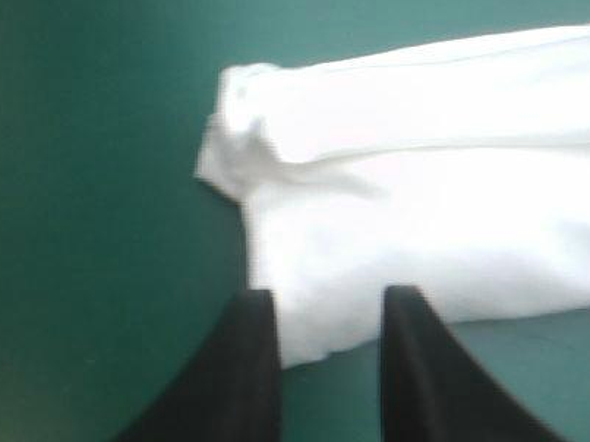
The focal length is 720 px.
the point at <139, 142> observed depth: 31.4 cm
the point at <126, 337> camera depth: 30.4 cm
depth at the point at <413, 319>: 10.4 cm
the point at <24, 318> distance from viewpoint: 30.5 cm
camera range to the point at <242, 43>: 31.9 cm
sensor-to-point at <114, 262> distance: 30.8 cm
